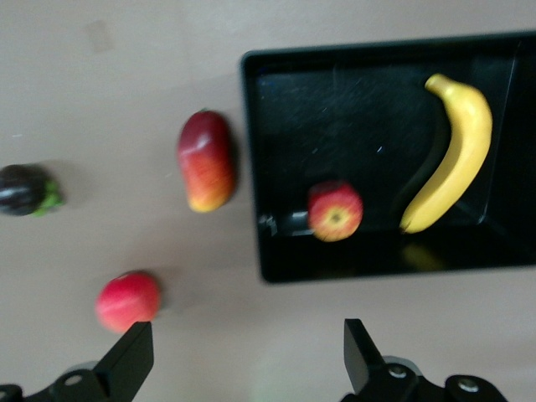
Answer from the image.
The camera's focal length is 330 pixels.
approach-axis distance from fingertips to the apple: 21.0 centimeters
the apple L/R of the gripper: Right
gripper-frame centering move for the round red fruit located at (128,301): Left 17.7 centimeters, down 8.8 centimeters
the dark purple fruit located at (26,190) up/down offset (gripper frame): Up 6.0 centimeters
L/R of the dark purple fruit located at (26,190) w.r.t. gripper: Left
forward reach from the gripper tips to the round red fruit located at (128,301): 25.2 centimeters
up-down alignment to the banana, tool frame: Up 9.1 centimeters
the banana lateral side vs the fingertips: Right
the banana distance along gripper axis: 22.2 centimeters
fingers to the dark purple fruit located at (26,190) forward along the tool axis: 22.1 centimeters
